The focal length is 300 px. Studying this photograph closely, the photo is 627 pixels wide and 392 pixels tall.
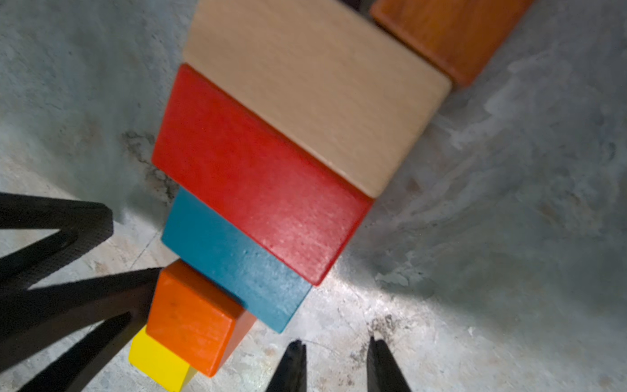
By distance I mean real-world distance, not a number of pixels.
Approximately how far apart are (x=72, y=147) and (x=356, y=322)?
0.441 ft

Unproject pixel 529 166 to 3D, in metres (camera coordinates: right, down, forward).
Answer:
(0.063, -0.008, 0.085)

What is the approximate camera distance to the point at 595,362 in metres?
0.090

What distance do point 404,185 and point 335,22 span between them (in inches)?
2.01

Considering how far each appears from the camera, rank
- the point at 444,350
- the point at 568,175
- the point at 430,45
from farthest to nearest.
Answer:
the point at 444,350 → the point at 568,175 → the point at 430,45

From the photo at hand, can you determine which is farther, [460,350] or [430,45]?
[460,350]

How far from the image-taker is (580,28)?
7.5cm

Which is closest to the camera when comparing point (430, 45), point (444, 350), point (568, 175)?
point (430, 45)

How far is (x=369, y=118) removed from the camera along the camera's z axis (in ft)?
0.217

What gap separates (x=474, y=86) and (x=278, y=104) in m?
0.057

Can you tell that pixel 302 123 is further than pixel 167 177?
No

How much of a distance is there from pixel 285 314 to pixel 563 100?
0.097 metres

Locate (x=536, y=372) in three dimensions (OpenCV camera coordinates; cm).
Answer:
(7.6, 5.6, 9.6)

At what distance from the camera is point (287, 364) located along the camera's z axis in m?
0.081

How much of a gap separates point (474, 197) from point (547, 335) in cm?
5.0

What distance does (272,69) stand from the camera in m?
0.071

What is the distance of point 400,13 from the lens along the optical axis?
62 millimetres

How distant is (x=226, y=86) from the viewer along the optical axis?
7.4 cm

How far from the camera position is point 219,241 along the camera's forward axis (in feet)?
0.296

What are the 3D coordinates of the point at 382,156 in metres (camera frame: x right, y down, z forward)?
(0.016, -0.008, 0.067)

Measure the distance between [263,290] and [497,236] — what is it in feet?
0.243

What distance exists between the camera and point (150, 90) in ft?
0.383

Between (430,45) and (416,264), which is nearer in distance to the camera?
(430,45)
